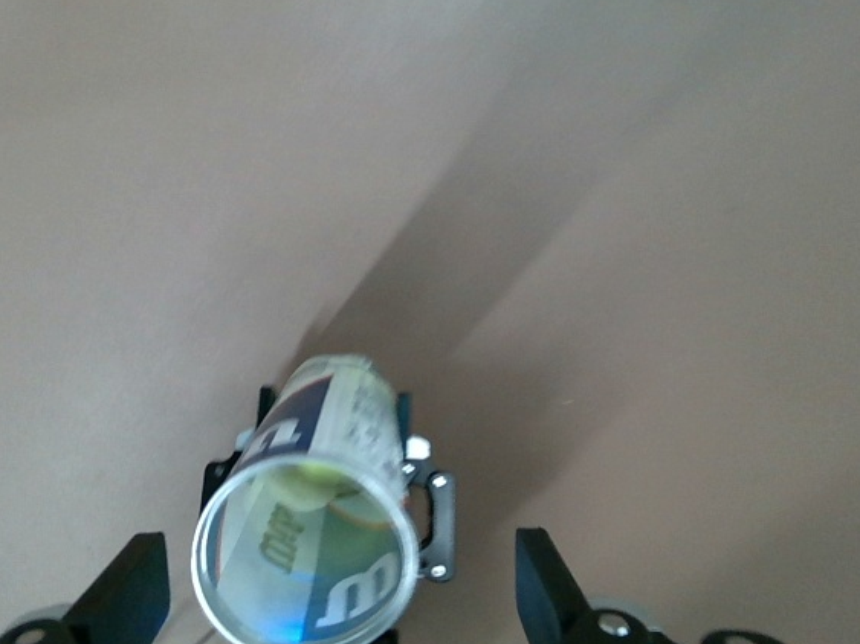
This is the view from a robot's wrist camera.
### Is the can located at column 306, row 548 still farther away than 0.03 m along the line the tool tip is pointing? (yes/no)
Yes.

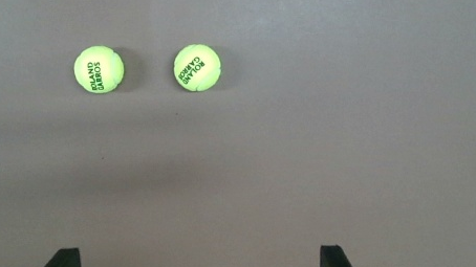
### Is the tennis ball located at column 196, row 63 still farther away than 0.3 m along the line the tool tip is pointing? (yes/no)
Yes.

